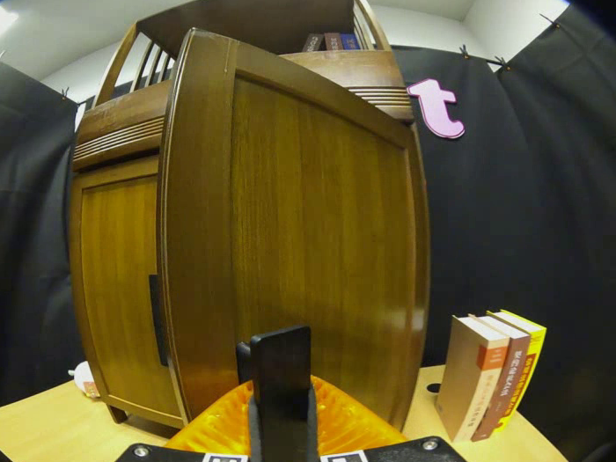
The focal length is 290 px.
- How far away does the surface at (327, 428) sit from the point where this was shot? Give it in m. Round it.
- approx. 0.09 m
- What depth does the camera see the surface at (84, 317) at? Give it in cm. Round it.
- approx. 37 cm
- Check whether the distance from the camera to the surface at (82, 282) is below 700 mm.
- yes
